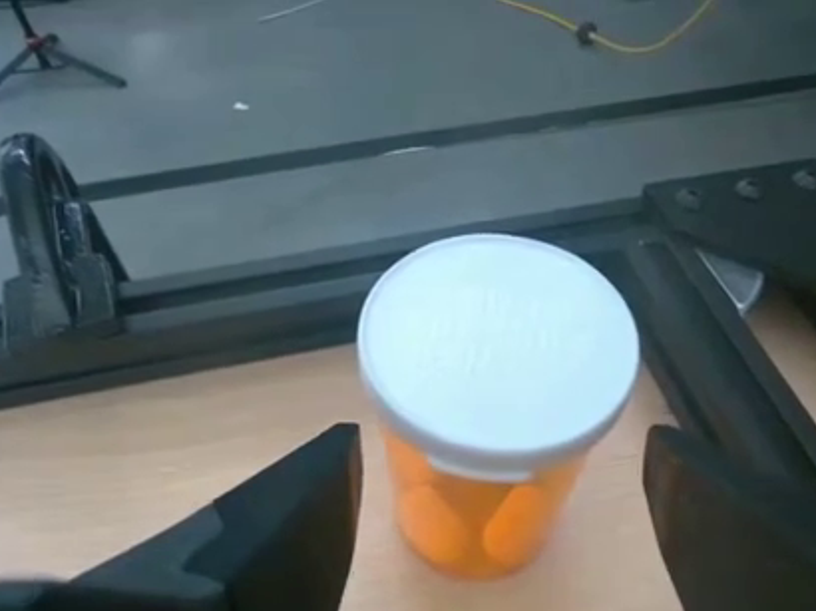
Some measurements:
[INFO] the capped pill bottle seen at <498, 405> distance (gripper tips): 13 millimetres
